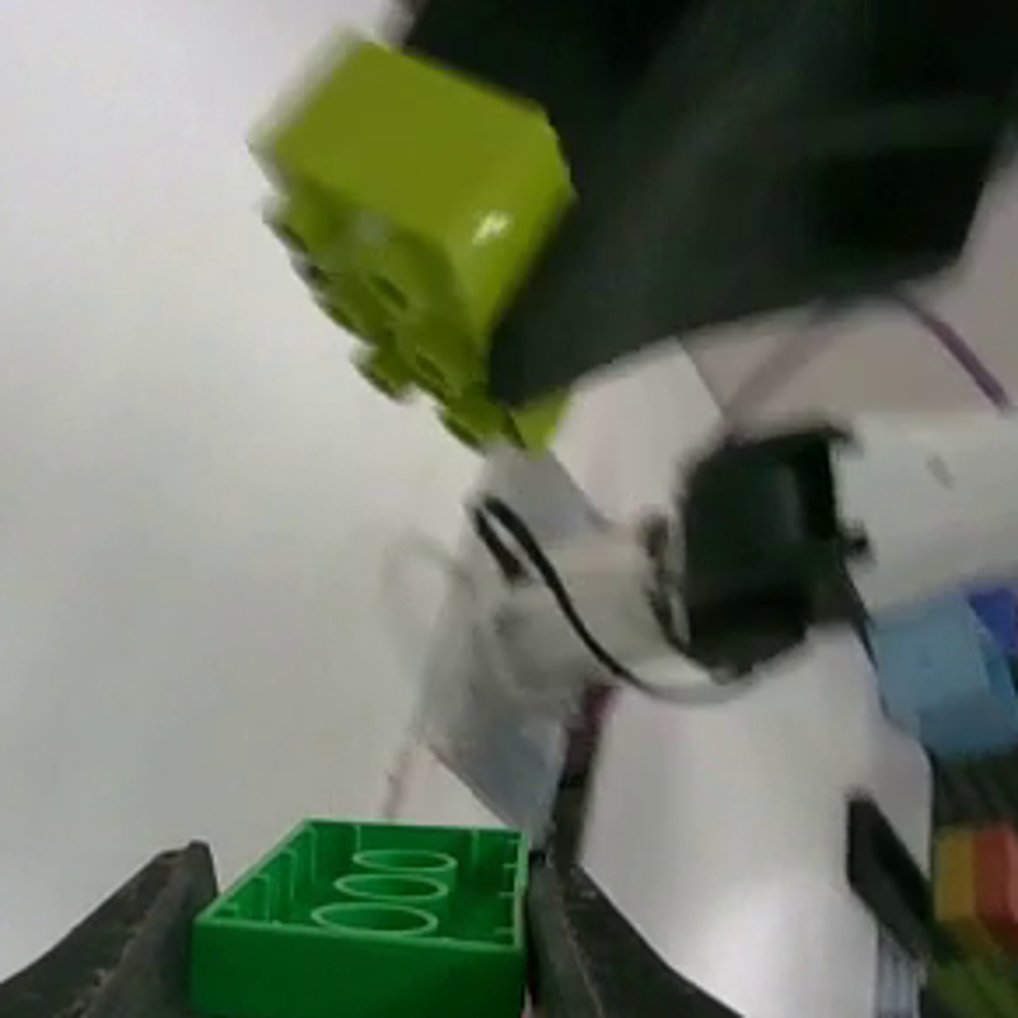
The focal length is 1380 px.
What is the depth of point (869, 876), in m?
0.94
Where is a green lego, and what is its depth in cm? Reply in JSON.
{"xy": [421, 180], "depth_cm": 15.2}
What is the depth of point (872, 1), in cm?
16.5
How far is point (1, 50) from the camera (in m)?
0.44
